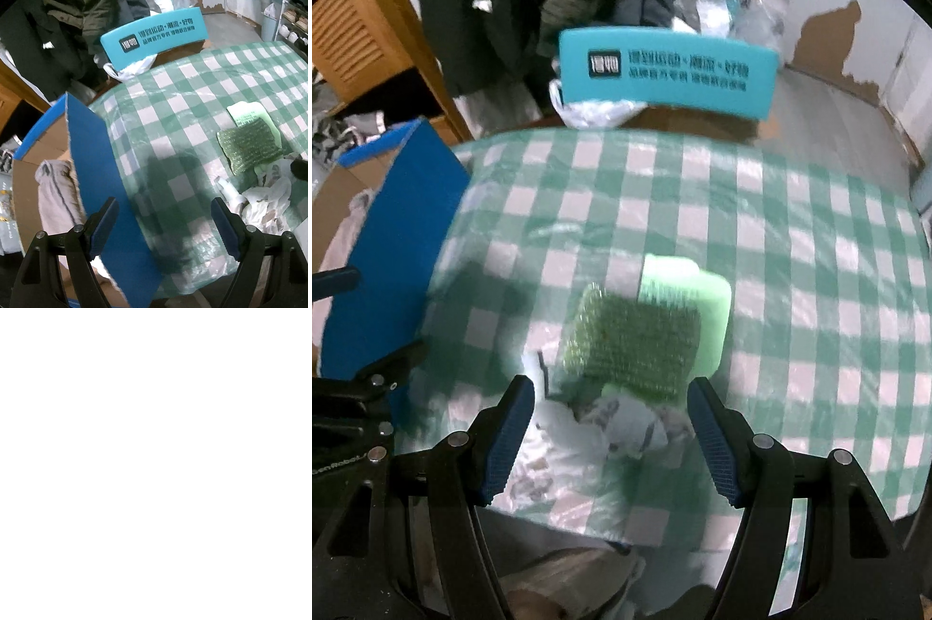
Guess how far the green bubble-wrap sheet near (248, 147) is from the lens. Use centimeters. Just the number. 19.4
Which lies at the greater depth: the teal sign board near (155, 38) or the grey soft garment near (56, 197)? teal sign board
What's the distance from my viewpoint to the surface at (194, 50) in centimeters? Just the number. 43.4
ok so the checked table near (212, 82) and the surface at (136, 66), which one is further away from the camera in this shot surface at (136, 66)
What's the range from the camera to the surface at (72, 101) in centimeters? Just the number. 17.8
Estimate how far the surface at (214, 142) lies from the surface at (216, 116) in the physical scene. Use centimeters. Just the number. 5.2
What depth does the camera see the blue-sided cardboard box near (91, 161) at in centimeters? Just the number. 16.9
